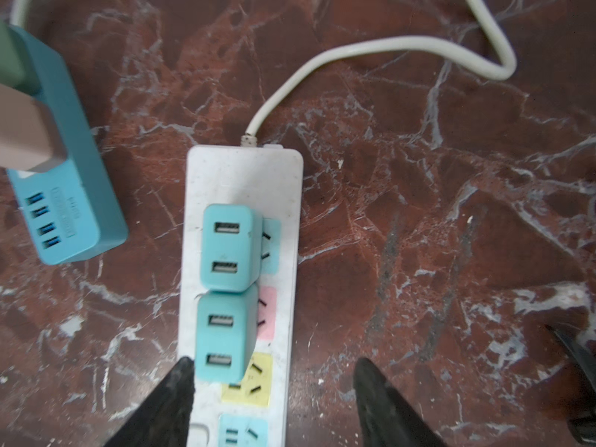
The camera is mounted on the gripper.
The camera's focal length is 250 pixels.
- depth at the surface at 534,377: 206 mm.
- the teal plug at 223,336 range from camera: 120 mm.
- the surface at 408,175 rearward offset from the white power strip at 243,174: 36 mm.
